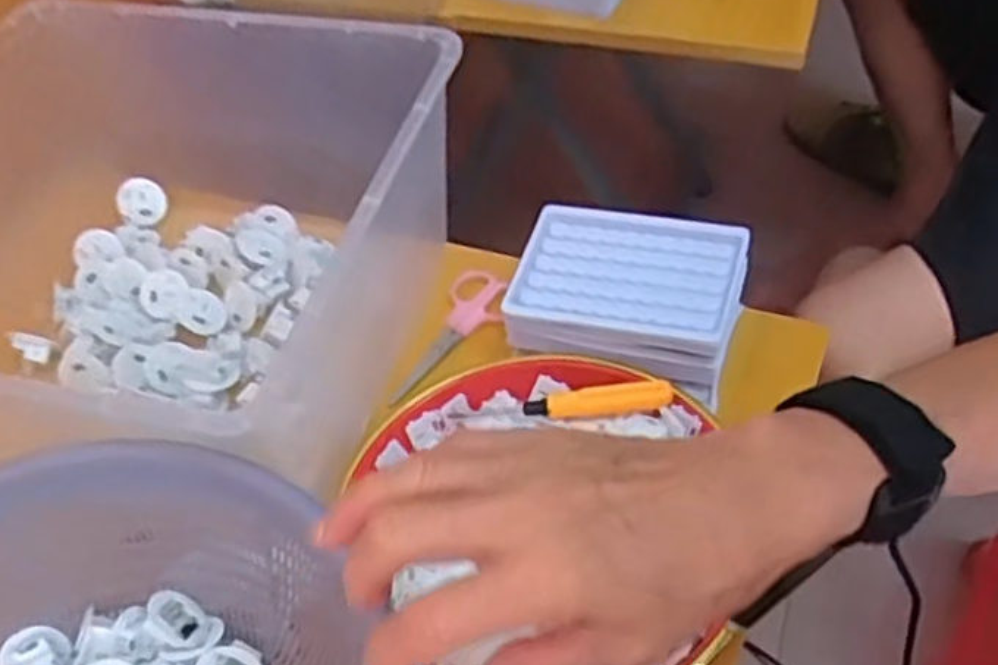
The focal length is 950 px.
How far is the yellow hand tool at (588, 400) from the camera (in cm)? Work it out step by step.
Edge pixels: (522, 410), (674, 393)
Real span across the view ~ 8.6 cm
Span in pixels = sqrt((674 - 522)**2 + (410 - 393)**2) = 153 px
Depth = focal length * real span / span in pixels = 950 * 8.6 / 153 = 53.4 cm
